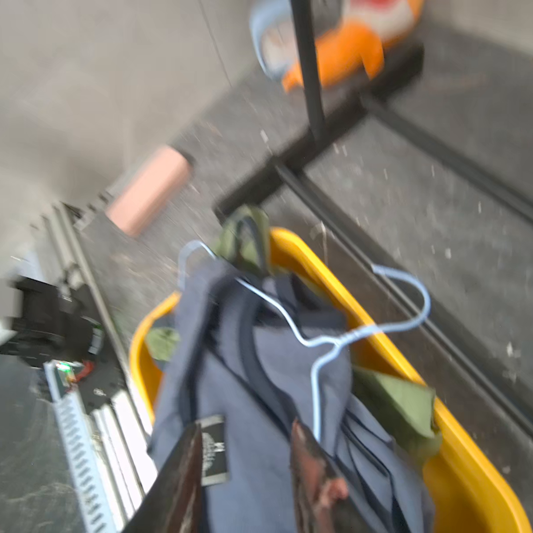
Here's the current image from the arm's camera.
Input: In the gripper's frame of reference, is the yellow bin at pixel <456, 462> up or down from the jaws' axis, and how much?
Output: down 173 millimetres
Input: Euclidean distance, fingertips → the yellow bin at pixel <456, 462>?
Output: 271 millimetres
